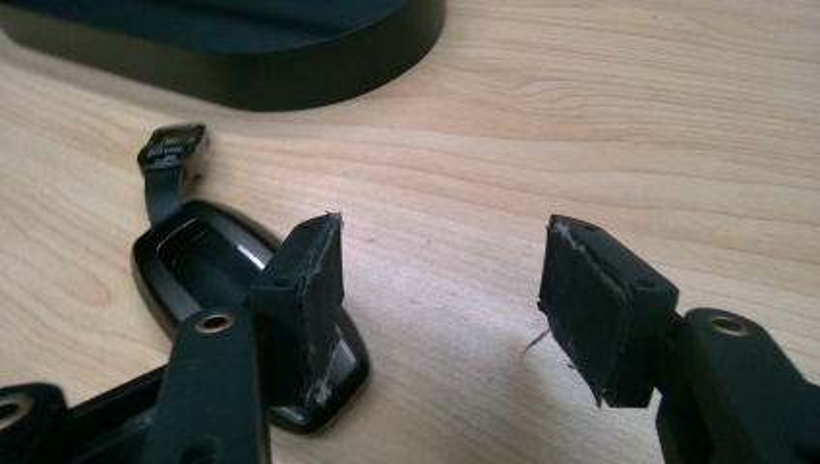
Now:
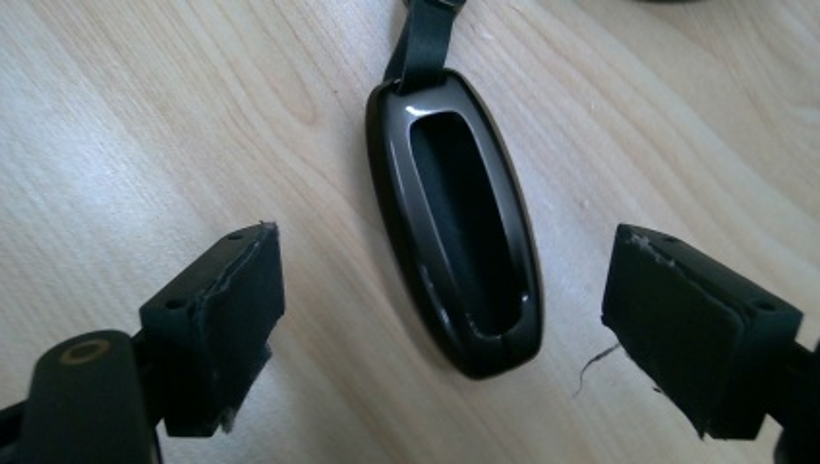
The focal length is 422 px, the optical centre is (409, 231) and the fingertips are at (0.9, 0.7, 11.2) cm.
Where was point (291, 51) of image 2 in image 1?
[83, 261]
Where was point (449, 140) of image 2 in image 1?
[213, 248]
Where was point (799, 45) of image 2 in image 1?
[494, 58]
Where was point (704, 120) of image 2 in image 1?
[449, 132]
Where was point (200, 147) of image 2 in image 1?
[6, 369]
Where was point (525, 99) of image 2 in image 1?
[287, 196]
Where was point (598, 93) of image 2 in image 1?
[347, 161]
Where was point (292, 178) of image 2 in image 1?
[94, 353]
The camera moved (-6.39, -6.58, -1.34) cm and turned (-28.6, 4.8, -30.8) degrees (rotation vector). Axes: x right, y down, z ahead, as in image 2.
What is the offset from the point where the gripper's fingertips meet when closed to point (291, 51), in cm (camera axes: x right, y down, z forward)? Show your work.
Match in image 1: (83, 261)
Lens distortion: small
With the camera's turn undone = (83, 261) rotated by (28.6, -4.8, 30.8) degrees = (45, -211)
Parallax in y = -211 − 51 = -262 px
Pixels from centre = -211 − 231 = -442 px
Depth = (focal length × move down − pixels from centre × move ahead) / parallax = (422 × (-6.58) − (-442) × (-1.34)) / (-262) = (-2776.76 − 592.28) / (-262) = -3369.04 / (-262) = 12.9 cm
Right of the camera = (x − centre x) × depth / focal length = (291 − 409) × 12.9 / 422 = -3.6 cm
Down from the camera = (y − centre y) × depth / focal length = (51 − 231) × 12.9 / 422 = -5.5 cm
From the fingertips = (right, down, depth) − fingertips = (-3.6, -5.5, 12.9) − (0.9, 0.7, 11.2) = (-4.5, -6.2, 1.7) cm
Would the fingertips close on that exact spot? no
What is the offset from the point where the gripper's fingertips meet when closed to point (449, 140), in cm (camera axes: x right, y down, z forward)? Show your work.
Match in image 1: (213, 248)
Lens distortion: small
With the camera's turn undone = (213, 248) rotated by (28.6, -4.8, 30.8) degrees = (215, -120)
Parallax in y = -120 − 140 = -260 px
Pixels from centre = -120 − 231 = -351 px
Depth = (focal length × move down − pixels from centre × move ahead) / parallax = (422 × (-6.58) − (-351) × (-1.34)) / (-260) = (-2776.76 − 470.34) / (-260) = -3247.1 / (-260) = 12.5 cm
Right of the camera = (x − centre x) × depth / focal length = (449 − 409) × 12.5 / 422 = 1.2 cm
Down from the camera = (y − centre y) × depth / focal length = (140 − 231) × 12.5 / 422 = -2.7 cm
From the fingertips = (right, down, depth) − fingertips = (1.2, -2.7, 12.5) − (0.9, 0.7, 11.2) = (0.3, -3.4, 1.3) cm
Would the fingertips close on that exact spot? no
